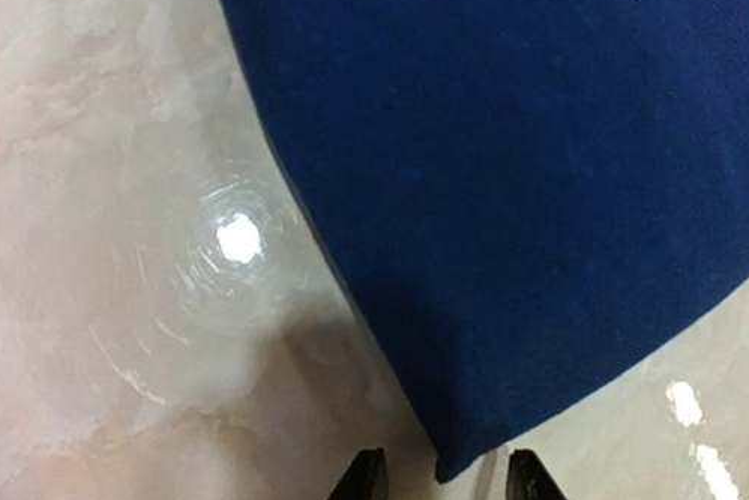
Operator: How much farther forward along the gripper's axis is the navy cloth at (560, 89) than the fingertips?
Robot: 6.5 cm
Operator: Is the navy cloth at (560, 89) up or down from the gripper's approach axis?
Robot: up
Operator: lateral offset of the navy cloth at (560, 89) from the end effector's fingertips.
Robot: 2.9 cm right
